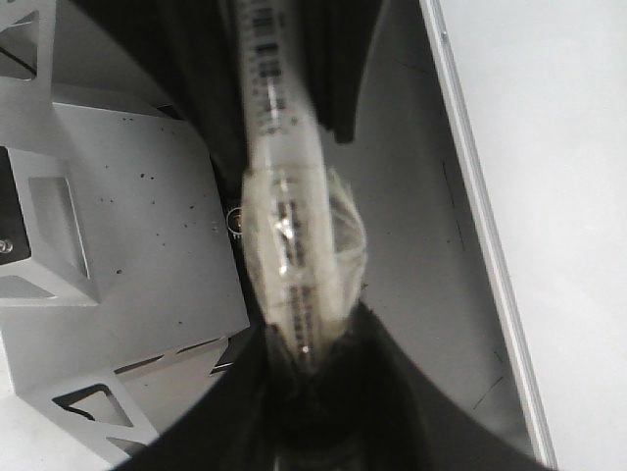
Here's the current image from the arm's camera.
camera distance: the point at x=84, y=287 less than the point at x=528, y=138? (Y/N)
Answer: N
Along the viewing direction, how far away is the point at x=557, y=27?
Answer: 30.4 centimeters
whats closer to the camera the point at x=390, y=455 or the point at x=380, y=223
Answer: the point at x=390, y=455
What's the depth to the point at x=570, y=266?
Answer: 32.5 centimeters
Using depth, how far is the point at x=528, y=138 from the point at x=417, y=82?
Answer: 77.8 centimeters
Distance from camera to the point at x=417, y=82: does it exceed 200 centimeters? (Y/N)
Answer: N
